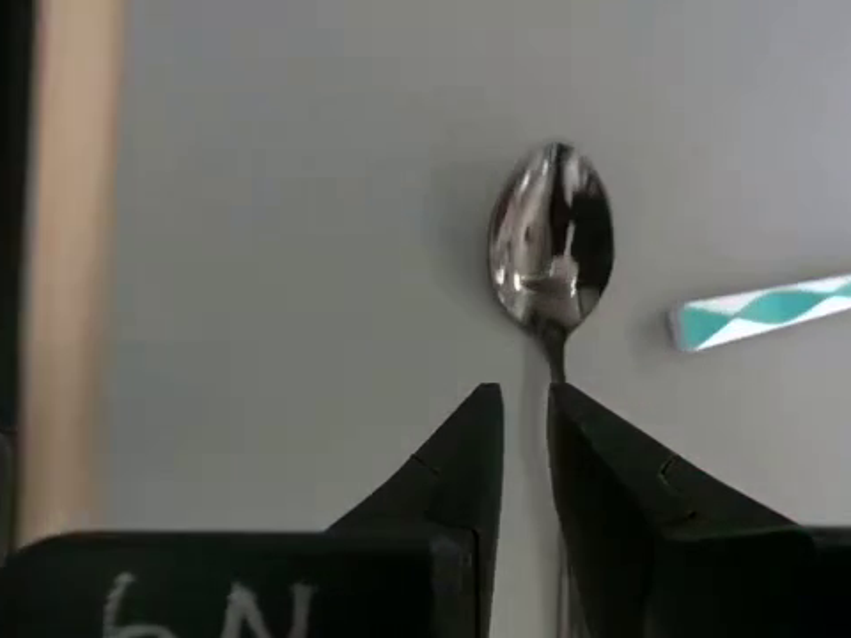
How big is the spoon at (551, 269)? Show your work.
Physical size ≈ 6.6 cm
Edges: (551, 144), (551, 369)
Size in the image = 369 − 144 = 225 px
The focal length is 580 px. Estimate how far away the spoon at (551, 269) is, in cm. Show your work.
Depth = focal length × physical size / size in the image = 580 × 6.6 / 225 = 17.0 cm
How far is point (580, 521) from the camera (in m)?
0.087
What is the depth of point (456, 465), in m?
0.071
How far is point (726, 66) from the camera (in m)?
0.194
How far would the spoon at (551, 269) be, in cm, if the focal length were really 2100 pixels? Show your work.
Depth = focal length × physical size / size in the image = 2100 × 6.6 / 225 = 61.6 cm
